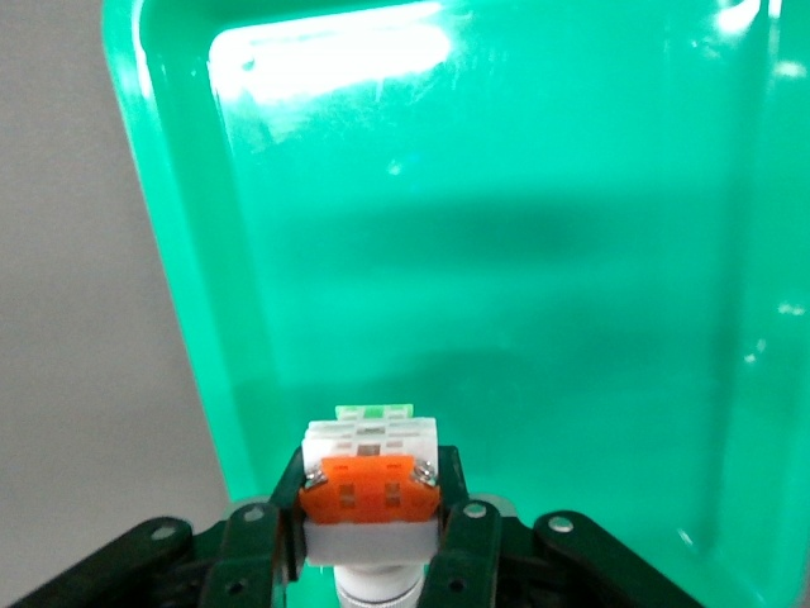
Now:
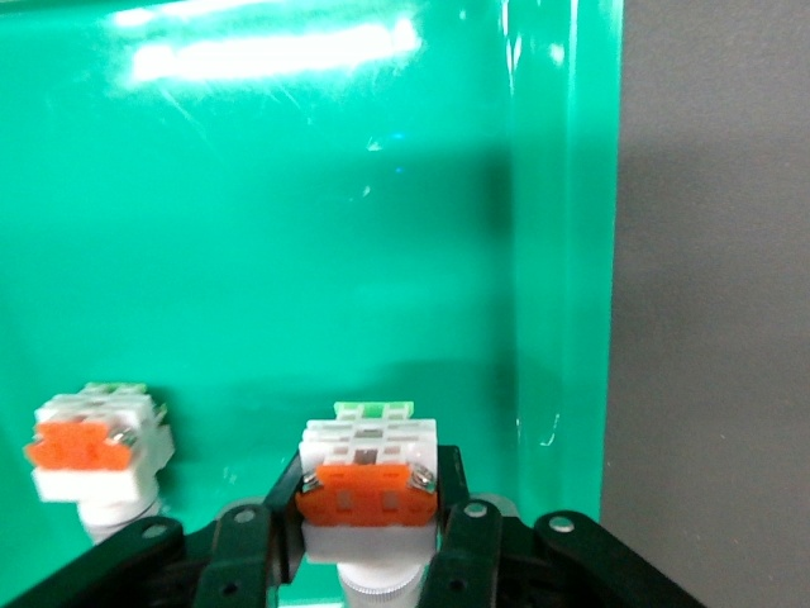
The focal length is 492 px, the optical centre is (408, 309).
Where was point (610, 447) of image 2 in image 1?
out of view
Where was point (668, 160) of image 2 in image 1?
out of view
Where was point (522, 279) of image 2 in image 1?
[764, 224]
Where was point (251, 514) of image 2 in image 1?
on the gripper
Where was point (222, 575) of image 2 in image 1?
on the gripper
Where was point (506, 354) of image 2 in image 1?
[738, 294]
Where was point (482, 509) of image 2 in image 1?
on the gripper
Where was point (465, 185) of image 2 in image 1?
[722, 143]
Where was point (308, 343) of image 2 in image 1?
[565, 286]
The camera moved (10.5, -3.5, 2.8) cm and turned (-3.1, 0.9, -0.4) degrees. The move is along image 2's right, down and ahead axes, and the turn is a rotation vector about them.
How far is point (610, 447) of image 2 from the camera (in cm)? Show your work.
In image 1: out of view, so can't triangulate
Depth by eye ~ 20.5 cm
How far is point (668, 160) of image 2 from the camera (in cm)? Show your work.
In image 1: out of view, so can't triangulate
Depth by eye ~ 16.2 cm
